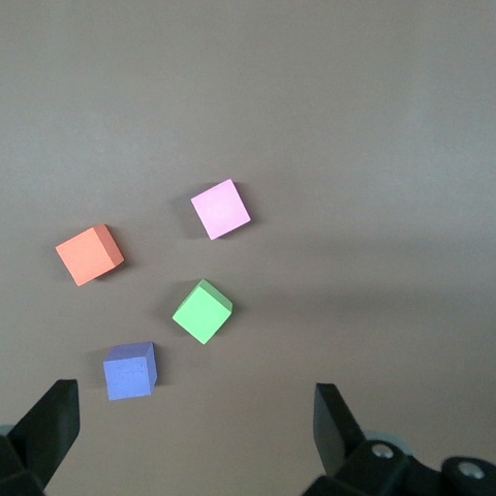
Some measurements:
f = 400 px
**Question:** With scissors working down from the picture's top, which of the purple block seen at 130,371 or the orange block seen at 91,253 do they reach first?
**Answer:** the orange block

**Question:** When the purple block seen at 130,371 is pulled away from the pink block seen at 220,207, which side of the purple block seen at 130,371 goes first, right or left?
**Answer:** left

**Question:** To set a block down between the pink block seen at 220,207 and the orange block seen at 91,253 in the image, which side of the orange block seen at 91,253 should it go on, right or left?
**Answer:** right

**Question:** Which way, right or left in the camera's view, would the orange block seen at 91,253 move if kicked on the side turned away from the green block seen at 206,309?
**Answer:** right

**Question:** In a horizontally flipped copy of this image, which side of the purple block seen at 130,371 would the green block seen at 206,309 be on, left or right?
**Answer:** left

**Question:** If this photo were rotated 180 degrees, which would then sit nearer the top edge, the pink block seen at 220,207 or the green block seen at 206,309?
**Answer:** the green block

